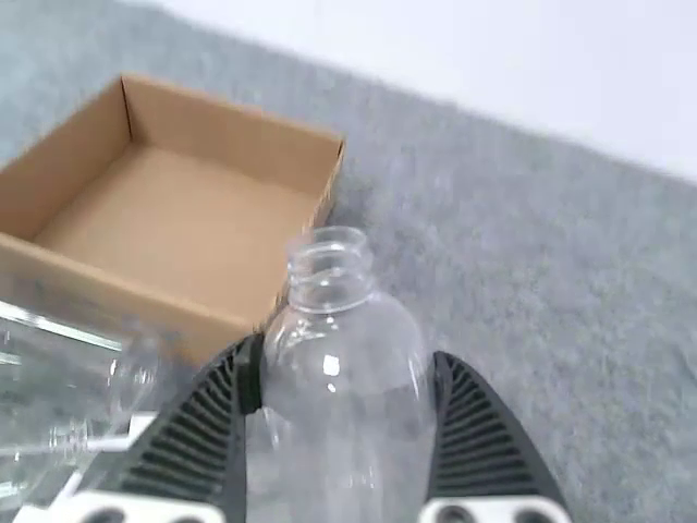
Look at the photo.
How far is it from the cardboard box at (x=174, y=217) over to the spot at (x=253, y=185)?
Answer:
59 millimeters
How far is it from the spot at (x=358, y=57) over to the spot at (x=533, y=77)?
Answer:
155 millimeters
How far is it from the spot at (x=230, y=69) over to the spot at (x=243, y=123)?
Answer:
152 millimeters
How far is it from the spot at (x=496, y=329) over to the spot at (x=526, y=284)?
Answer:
47 millimeters
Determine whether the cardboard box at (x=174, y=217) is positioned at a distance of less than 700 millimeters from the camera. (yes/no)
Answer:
yes
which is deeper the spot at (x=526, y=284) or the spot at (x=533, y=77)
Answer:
the spot at (x=533, y=77)
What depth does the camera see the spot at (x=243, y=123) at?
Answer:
322 millimeters
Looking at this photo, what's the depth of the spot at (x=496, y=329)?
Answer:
297 millimeters
